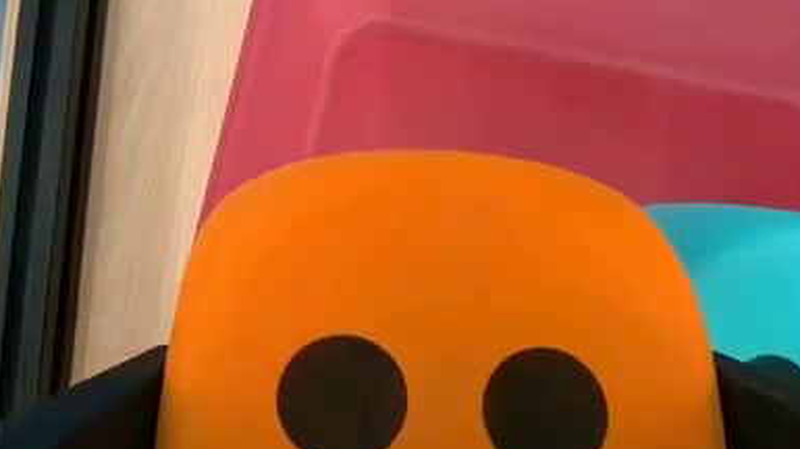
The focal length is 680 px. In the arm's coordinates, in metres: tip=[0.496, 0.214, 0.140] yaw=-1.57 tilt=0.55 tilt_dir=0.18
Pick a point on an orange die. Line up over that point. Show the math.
Orange die: at (441, 402)
Spot straight below the gripper: (425, 378)
Gap right in the picture ≈ 0.003 m
Gap up in the picture ≈ -0.004 m
Picture right, in the arm's axes = (cos(yaw), sin(yaw)) = (cos(-1.57), sin(-1.57)) = (0.001, -1.000)
Picture up, in the arm's axes = (-sin(yaw), cos(yaw)) = (1.000, 0.001)
Move = gap right · picture right + gap up · picture up = 0.003 · (0.001, -1.000) + (-0.004) · (1.000, 0.001) = (-0.004, -0.003) m
Target = tip + move = (0.496, 0.214) + (-0.004, -0.003) = (0.492, 0.211) m
Length of the move = √((-0.004)² + (-0.003)²) = 0.005 m
Lined up to begin with (within 0.02 m)? 0.005 < 0.02, so yes
